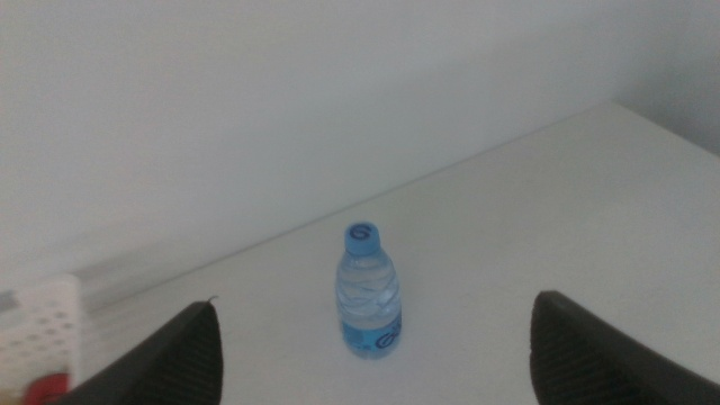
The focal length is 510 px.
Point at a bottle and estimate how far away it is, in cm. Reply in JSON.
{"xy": [366, 280], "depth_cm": 46.3}
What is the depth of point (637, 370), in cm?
8.1
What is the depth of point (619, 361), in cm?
8.4
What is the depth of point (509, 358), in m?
0.53
